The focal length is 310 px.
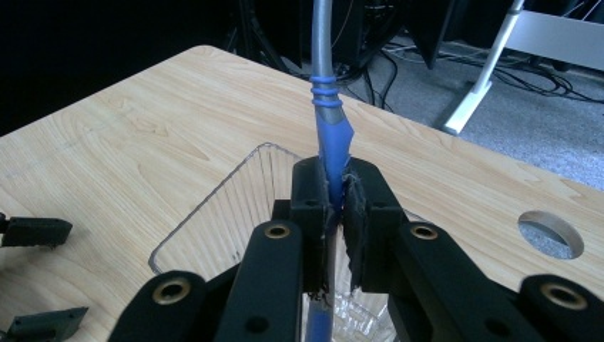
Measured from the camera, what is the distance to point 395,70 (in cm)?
170.0

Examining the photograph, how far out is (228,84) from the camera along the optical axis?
1.473 feet

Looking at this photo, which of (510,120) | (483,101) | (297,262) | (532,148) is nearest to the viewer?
(297,262)

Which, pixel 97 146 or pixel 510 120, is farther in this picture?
pixel 510 120

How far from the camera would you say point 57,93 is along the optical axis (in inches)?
34.92

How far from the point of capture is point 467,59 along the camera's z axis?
1.759 meters

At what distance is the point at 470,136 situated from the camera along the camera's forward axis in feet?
4.299

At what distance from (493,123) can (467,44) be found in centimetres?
78.3

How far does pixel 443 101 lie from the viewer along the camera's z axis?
148.9 centimetres

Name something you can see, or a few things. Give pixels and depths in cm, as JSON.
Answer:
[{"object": "utensil", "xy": [328, 134], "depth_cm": 9.6}]

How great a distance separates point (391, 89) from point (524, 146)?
640 mm

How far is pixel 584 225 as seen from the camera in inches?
10.89

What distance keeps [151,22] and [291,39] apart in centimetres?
75.3

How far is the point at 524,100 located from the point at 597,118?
0.289 m

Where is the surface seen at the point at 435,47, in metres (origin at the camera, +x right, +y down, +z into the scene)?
(0.594, -0.545, 1.369)

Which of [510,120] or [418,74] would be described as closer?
[510,120]

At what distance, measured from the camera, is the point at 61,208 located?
0.296 m

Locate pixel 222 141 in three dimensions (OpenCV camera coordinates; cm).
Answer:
(-9.2, -3.4, 36.2)
